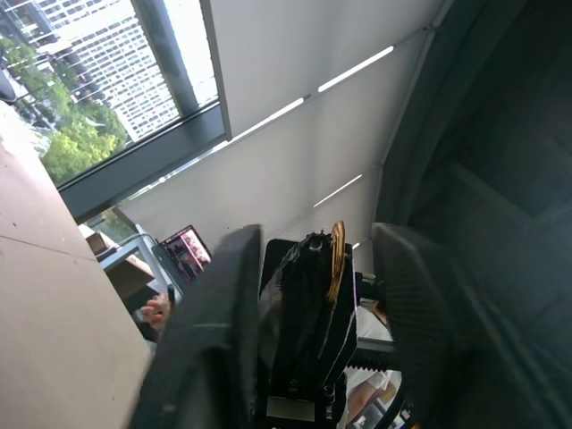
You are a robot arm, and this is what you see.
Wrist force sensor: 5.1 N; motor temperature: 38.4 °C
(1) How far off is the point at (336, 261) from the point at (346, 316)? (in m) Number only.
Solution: 0.02
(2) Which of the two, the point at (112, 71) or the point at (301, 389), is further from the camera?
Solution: point at (112, 71)
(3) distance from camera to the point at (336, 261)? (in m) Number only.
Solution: 0.10
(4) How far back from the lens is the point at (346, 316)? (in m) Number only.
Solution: 0.11
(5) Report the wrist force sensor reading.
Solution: The wrist force sensor reads 5.1 N.
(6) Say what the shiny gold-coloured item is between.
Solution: The two dark gripper fingers
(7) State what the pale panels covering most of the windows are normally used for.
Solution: They are normally used to block or soften sunlight coming through the windows.
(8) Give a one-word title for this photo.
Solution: Workspace
